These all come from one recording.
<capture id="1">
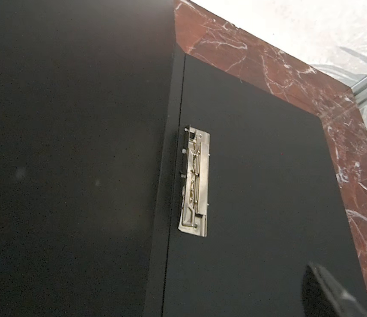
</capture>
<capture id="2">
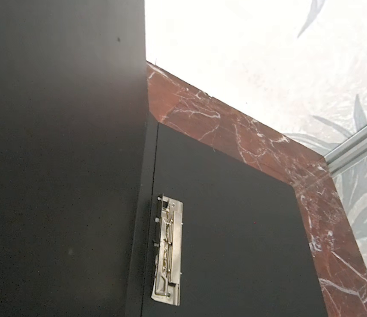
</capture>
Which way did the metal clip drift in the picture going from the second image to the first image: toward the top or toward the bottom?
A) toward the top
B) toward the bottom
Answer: A
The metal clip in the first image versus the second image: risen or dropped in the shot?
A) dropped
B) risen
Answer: B
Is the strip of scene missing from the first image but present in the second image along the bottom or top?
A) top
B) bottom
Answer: A
